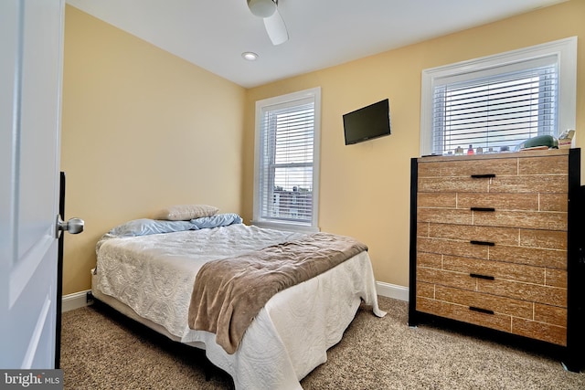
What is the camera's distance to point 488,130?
2459mm

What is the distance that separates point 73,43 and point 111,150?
96 cm

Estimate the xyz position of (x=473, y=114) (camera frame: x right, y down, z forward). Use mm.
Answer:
(1756, -779, 2533)

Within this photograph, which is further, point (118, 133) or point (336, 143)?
point (336, 143)

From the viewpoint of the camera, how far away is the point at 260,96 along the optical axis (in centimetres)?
397

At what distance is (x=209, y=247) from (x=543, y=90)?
3109 millimetres

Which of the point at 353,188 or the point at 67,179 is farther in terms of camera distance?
the point at 353,188

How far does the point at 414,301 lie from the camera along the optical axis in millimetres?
2223

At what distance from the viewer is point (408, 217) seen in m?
2.77

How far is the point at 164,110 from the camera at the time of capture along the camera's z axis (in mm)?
3045

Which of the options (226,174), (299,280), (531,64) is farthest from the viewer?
(226,174)

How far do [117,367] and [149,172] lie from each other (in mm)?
1921

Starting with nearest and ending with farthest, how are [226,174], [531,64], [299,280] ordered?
[299,280], [531,64], [226,174]

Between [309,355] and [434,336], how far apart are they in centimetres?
118

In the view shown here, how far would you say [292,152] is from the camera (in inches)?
147

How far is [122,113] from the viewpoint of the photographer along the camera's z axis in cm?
269

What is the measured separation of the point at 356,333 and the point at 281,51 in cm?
296

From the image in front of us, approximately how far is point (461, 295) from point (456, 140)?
148 centimetres

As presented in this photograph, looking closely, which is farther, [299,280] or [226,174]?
[226,174]

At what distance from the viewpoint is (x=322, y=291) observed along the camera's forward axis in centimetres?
169

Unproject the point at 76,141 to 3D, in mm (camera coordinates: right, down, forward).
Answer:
(-1955, -488, 2367)

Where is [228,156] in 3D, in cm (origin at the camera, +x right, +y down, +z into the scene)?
(-95, -57, 388)

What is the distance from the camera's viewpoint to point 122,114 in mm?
2693
